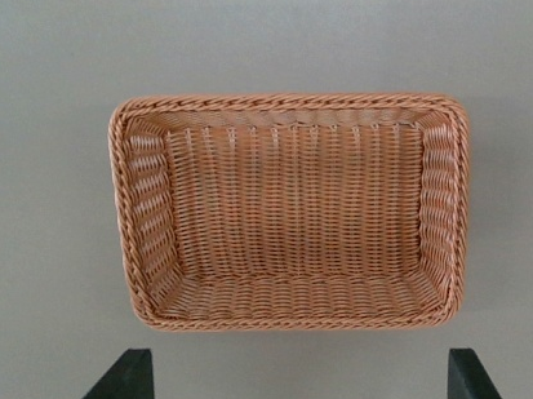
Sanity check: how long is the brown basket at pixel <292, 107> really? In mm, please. 341 mm
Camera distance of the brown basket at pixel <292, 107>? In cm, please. 46.9 cm
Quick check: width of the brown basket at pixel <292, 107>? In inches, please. 9.4 in
